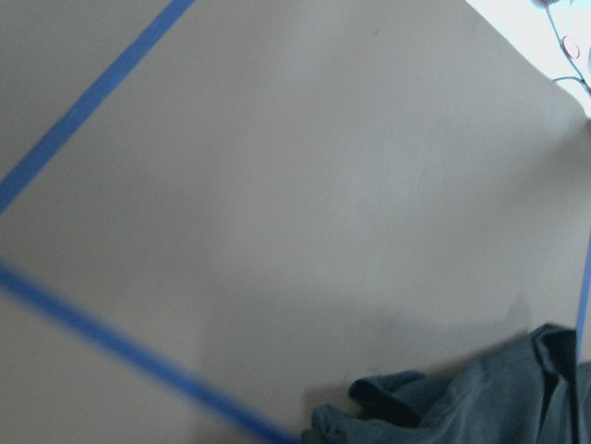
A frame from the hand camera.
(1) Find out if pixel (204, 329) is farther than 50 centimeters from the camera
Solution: no
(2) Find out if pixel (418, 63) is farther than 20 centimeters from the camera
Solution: yes
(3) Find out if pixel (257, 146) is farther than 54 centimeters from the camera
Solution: no
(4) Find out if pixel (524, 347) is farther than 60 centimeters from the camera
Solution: no
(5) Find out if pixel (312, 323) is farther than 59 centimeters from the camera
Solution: no
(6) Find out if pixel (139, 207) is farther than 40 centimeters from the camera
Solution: no
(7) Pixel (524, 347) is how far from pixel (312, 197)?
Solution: approximately 20.1 centimeters
